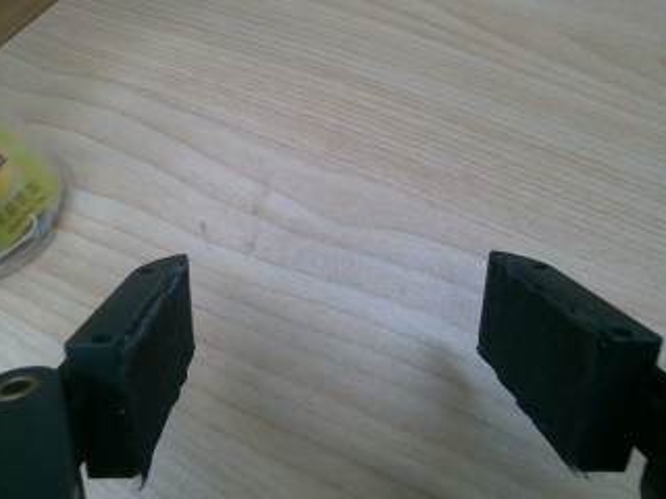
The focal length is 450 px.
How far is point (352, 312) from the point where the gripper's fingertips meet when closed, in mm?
15

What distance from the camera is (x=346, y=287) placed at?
12.6 cm

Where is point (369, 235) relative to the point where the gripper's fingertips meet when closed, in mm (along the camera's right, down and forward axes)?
(10, -10, 21)

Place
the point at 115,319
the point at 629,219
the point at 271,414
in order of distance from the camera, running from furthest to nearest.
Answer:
the point at 629,219 > the point at 271,414 > the point at 115,319

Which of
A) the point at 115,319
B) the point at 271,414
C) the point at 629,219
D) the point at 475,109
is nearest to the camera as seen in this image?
the point at 115,319

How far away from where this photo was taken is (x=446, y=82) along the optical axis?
16.4cm

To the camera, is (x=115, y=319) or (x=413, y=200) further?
(x=413, y=200)

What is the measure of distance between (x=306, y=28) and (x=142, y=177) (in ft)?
0.295

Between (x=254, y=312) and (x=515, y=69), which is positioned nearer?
(x=254, y=312)

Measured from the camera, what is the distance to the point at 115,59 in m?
0.170

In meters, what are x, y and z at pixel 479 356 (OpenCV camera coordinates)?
(0.037, 0.027, 0.117)

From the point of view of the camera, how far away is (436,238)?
0.438 feet

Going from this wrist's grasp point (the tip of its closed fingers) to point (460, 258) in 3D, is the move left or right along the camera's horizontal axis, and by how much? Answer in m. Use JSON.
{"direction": "right", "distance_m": 0.036}

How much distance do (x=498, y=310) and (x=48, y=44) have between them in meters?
0.194

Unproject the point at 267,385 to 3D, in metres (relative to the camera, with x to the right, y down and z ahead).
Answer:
(-0.017, 0.034, 0.113)

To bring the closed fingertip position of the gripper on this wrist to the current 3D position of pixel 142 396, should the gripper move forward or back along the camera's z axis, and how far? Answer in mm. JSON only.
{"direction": "back", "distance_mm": 47}

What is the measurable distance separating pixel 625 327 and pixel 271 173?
0.104 m

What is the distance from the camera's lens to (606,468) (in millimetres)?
71

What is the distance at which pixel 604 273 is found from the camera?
129mm

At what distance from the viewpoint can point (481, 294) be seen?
126 mm

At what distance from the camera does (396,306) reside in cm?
12.3

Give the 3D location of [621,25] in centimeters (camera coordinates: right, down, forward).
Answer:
(10.9, -8.5, 17.9)

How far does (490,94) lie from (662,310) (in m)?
0.085

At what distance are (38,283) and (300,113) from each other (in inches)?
3.89

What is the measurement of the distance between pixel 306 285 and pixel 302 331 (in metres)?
0.013

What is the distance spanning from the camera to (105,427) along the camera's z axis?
6.2 centimetres

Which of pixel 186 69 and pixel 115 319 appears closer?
pixel 115 319
